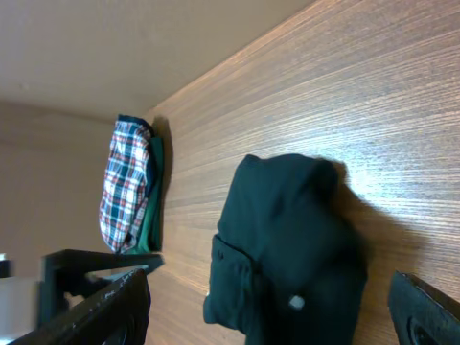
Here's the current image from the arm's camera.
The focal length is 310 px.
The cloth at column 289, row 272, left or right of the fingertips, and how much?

right by 1 cm

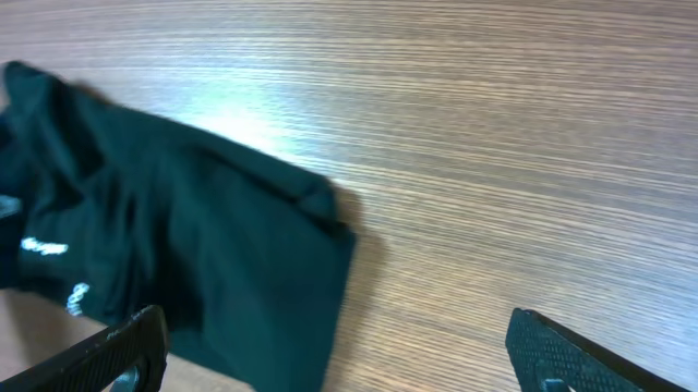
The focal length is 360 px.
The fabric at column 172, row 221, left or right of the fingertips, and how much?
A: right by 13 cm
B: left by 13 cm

B

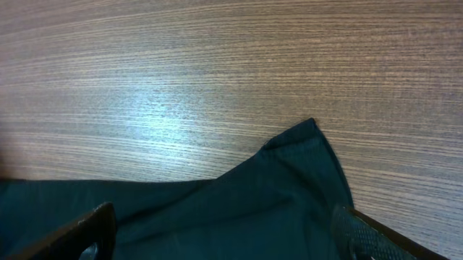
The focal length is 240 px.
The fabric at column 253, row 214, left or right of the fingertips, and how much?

right by 2 cm

